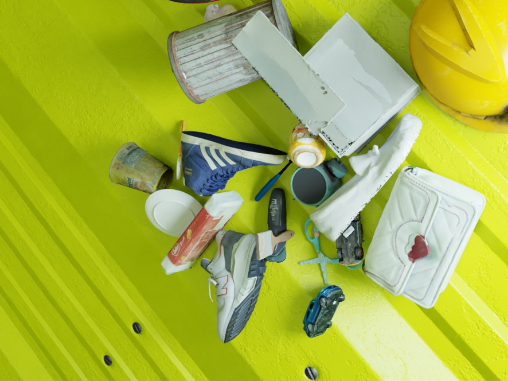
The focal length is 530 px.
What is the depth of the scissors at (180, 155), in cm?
108.1
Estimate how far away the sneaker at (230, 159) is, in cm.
101.1
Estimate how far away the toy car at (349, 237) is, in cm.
93.4
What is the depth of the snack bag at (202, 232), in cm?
108.5
